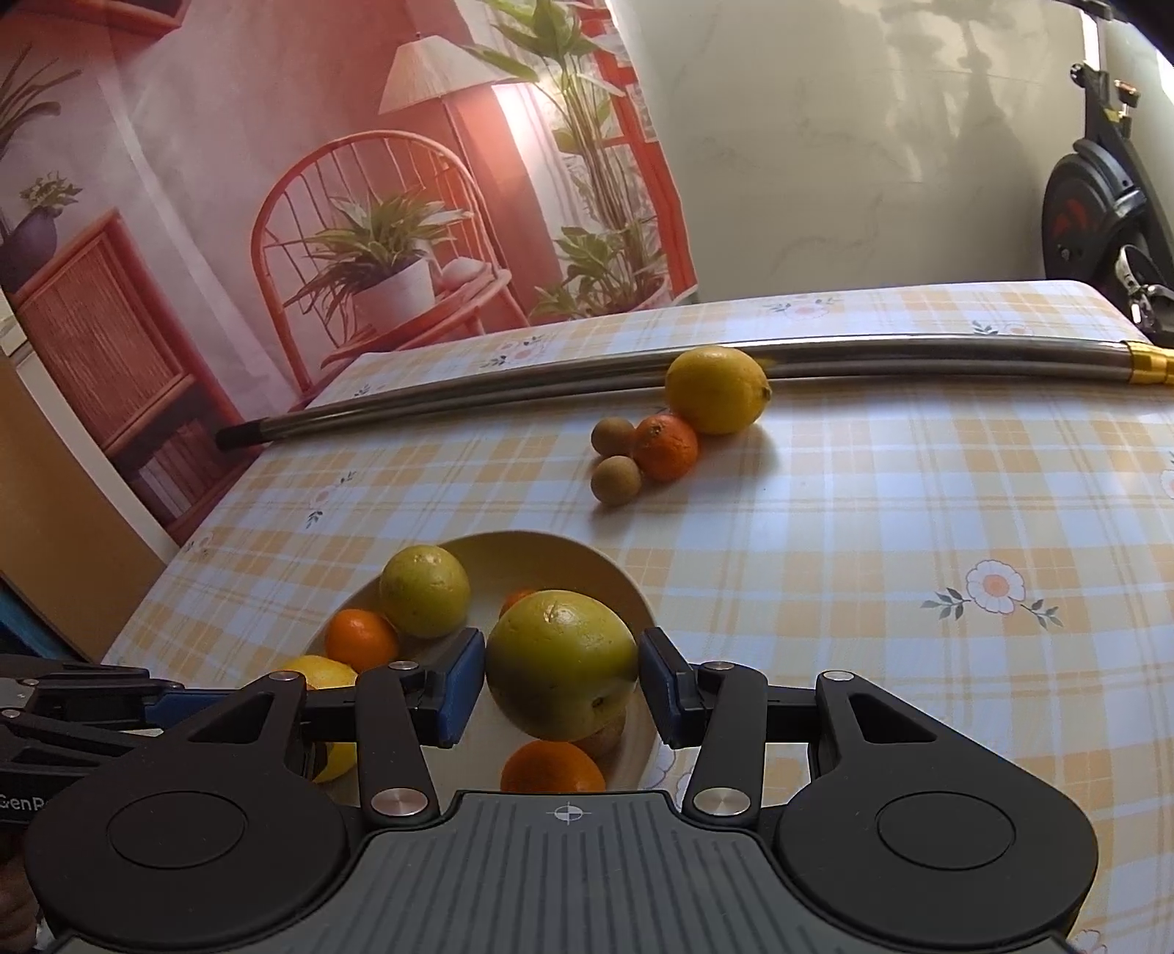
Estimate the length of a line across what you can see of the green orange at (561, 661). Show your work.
Physical size ≈ 4.0 cm
Edges: (539, 738), (581, 594)
Size in pixels = √((581 - 539)² + (738 - 594)²) = 150 px
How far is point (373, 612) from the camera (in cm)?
28.7
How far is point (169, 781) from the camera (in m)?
0.048
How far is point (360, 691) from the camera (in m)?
0.088
